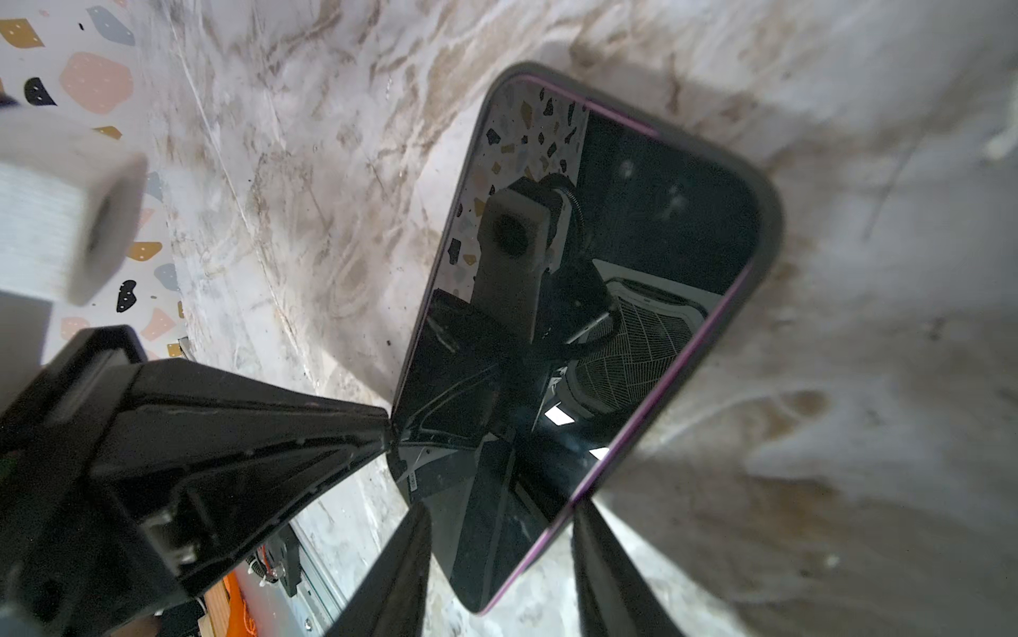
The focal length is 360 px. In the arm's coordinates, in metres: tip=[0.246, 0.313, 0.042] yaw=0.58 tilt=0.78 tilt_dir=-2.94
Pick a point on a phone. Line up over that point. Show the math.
Phone: at (613, 233)
Where the gripper would land: (526, 496)
Gap right in the picture ≈ 0.020 m
Gap up in the picture ≈ 0.069 m
Picture right, in the arm's axes = (cos(yaw), sin(yaw)) = (cos(0.58), sin(0.58)) = (0.836, 0.548)
Picture up, in the arm's axes = (-sin(yaw), cos(yaw)) = (-0.548, 0.836)
Move = gap right × picture right + gap up × picture up = 0.020 × (0.836, 0.548) + 0.069 × (-0.548, 0.836) = (-0.021, 0.069) m
Goal = tip + move = (0.246, 0.313) + (-0.021, 0.069) = (0.225, 0.382) m
Length of the move = √((-0.021)² + 0.069²) = 0.072 m
Already lined up (within 0.02 m)? 0.072 ≥ 0.02, so no
